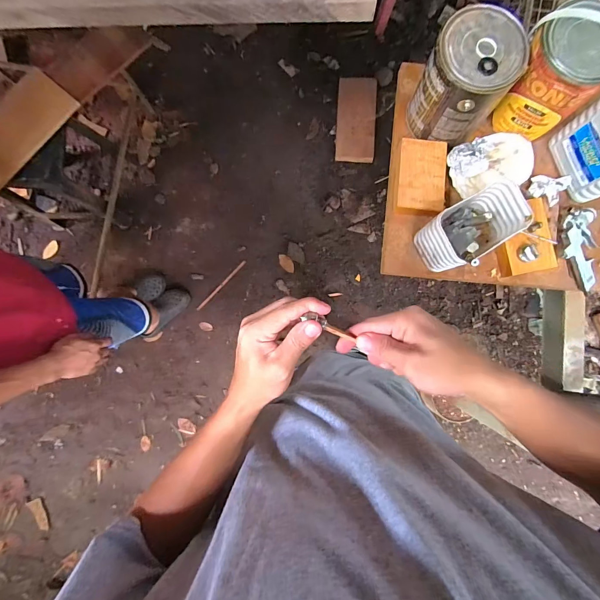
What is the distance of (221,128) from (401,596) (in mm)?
1814

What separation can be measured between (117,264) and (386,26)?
1.741m

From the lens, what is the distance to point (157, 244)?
1549 millimetres

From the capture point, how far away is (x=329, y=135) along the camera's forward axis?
158.3cm

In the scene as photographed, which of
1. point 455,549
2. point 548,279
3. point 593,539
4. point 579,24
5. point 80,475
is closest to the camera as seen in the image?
point 455,549

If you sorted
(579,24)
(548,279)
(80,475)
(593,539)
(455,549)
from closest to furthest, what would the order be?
(455,549), (593,539), (579,24), (548,279), (80,475)

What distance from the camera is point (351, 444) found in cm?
29.8

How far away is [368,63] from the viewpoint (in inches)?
63.21

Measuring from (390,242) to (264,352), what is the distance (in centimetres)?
52.0

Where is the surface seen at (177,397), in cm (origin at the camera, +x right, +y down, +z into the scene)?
(-56.1, 45.2, 153.3)

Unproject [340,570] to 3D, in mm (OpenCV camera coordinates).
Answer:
(27, 170, 199)

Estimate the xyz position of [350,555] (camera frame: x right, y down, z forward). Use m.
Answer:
(0.035, 0.169, 0.209)

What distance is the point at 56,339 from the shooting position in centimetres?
74.5

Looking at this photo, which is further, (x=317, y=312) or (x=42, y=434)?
(x=42, y=434)

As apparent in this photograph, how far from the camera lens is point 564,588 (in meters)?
0.177

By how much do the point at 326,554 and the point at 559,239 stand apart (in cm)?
80.7

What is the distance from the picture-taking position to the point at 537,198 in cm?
69.8

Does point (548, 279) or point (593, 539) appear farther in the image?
point (548, 279)

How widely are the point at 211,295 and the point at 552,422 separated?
4.707 feet

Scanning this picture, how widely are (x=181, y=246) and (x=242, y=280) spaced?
0.326 m

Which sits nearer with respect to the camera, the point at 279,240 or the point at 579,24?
the point at 579,24

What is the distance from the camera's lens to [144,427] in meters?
1.496

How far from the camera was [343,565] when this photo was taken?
7.94 inches
